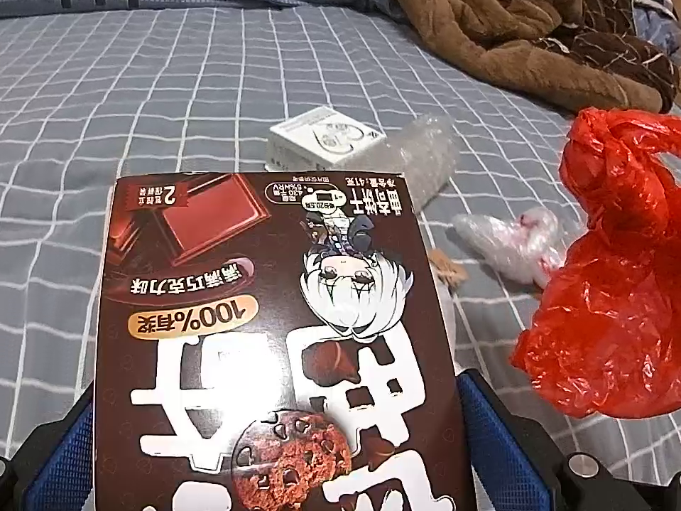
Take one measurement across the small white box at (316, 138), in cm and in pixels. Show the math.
Real size ≈ 9.6 cm
Edge pixels: (267, 141), (384, 134)
Apparent size = √((384 - 267)² + (141 - 134)²) = 117 px
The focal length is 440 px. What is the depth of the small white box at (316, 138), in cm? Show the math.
Depth = focal length · real size / apparent size = 440 · 9.6 / 117 = 36.1 cm
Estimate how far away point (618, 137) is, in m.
0.140
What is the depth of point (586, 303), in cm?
15.5
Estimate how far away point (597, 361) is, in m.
0.146
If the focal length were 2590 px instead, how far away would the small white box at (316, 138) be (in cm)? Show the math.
Depth = focal length · real size / apparent size = 2590 · 9.6 / 117 = 212.5 cm
